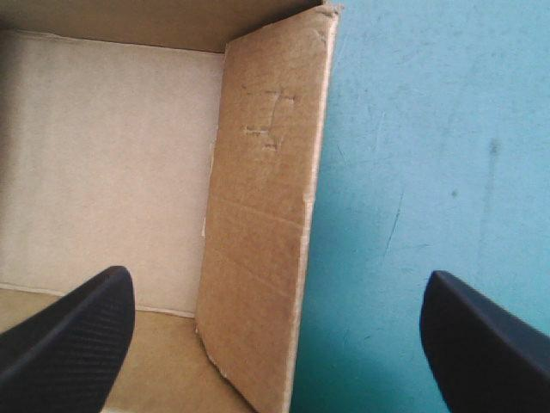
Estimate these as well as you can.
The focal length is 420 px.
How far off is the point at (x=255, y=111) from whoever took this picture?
approx. 21.9 cm
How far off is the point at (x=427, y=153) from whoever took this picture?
approx. 27.5 cm
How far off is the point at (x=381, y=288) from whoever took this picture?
approx. 27.7 cm
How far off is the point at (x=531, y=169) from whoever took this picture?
approx. 26.9 cm
